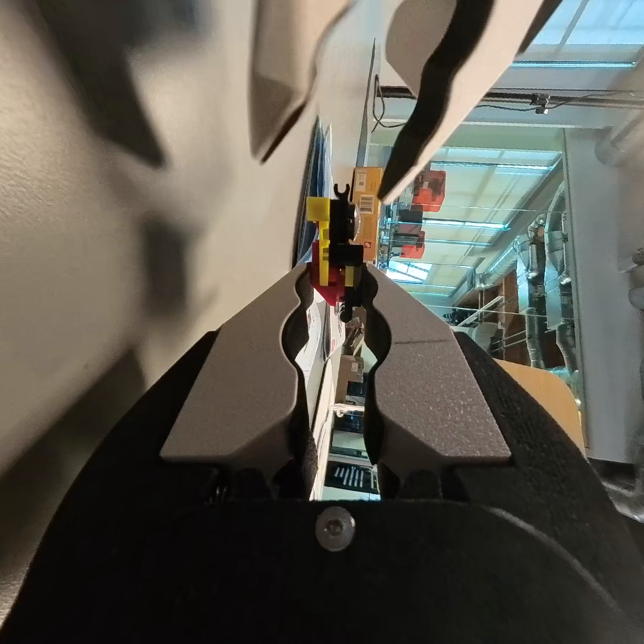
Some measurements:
- How far off is the table @ [47, 199] from whoever took this picture (meters)? Tell me briefly.
- It's roughly 0.07 m from the lens.
- How far off is pixel [529, 167] from whoever took this picture (meters)? Tell me briefly.
- It's roughly 4.04 m from the lens.
- How far off is pixel [595, 444] from whoever took this picture (meters)? Tell me briefly.
- It's roughly 2.45 m from the lens.
- How far off is pixel [278, 136] from whoever took this picture (meters)? Tell me briefly.
- It's roughly 0.10 m from the lens.
- How far off is pixel [603, 338] from whoever took this picture (meters)? Tell me briefly.
- It's roughly 2.59 m from the lens.
- How far off is pixel [381, 275] from whoever took this picture (meters)? Tell me briefly.
- It's roughly 0.12 m from the lens.
- Given 0.04 m, is pixel [241, 327] nearer the camera than that? Return a boolean.
- false
- What's the depth of pixel [588, 72] in this frame (meters)? Tell me briefly.
- Maybe 2.74 m.
